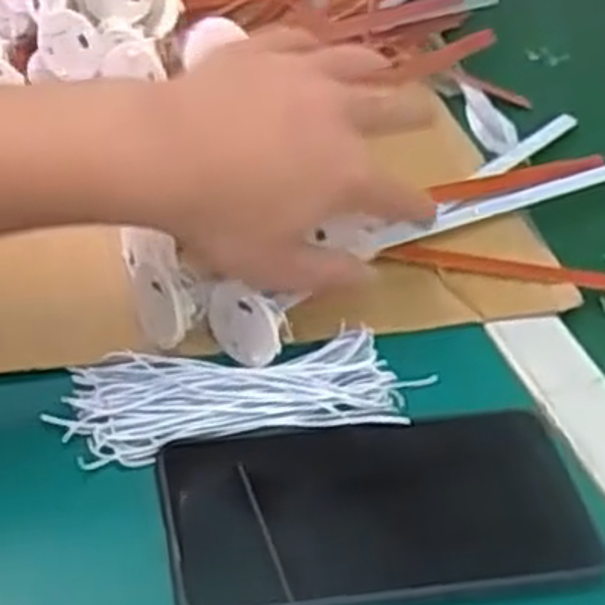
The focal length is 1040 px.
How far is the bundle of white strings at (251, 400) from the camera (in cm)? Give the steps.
Opposite edges: (65, 442), (432, 380)
Real size: about 15.9 cm
Size in pixels = sqrt((432 - 65)^2 + (442 - 380)^2) = 372 px
Depth = focal length * real size / size in pixels = 1040 * 15.9 / 372 = 44.5 cm
